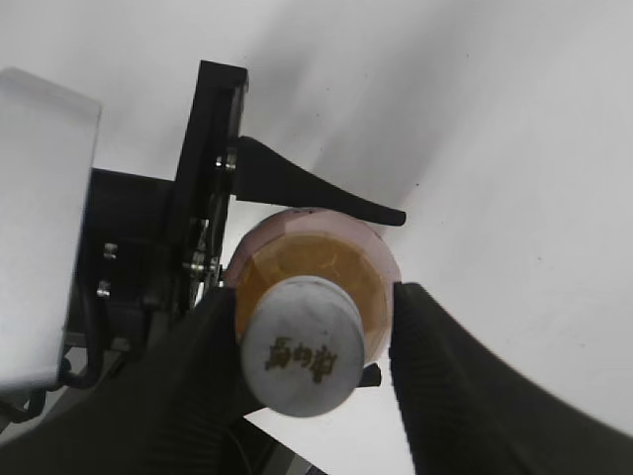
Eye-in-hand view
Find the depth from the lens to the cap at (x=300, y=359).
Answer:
Estimated at 11.5 centimetres.
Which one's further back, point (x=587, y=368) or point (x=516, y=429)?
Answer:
point (x=587, y=368)
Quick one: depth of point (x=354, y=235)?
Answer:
I'd estimate 16.7 centimetres.
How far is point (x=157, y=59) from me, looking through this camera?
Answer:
Roughly 32.1 centimetres.
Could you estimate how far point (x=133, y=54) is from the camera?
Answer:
Depth: 32.2 centimetres.
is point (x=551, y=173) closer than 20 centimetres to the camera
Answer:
No
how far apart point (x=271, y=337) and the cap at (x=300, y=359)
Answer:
About 0.8 centimetres apart.
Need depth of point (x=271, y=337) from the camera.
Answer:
I'd estimate 11.5 centimetres.
